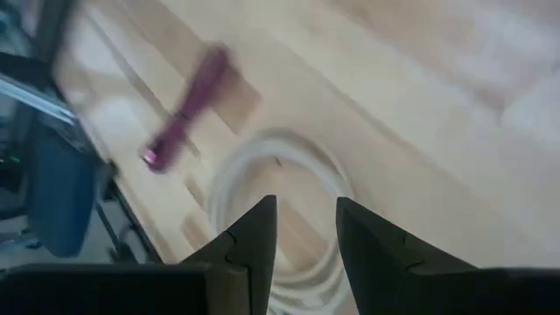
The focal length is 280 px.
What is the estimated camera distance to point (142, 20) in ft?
1.242

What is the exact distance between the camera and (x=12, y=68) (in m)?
0.435

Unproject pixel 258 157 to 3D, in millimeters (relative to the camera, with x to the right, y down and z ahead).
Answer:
(-20, 0, 263)

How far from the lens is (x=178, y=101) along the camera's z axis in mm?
334

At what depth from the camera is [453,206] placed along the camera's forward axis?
0.173 meters

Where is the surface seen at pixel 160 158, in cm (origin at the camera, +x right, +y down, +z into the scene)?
(-14.4, 0.0, 33.7)

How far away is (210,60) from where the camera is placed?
0.964 ft

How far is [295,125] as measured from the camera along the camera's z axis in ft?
0.785

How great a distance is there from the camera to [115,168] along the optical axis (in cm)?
42.7

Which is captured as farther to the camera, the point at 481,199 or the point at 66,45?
the point at 66,45

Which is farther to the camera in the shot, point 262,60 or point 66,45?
point 66,45

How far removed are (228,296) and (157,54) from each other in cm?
37.9

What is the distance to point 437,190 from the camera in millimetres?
178

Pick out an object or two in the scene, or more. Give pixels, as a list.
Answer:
- white coil (280, 189)

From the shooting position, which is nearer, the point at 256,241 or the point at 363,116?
the point at 256,241

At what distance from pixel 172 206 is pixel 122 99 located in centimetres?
19.1

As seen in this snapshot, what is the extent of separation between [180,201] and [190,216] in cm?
2.4

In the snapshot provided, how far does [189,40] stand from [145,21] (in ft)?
0.343
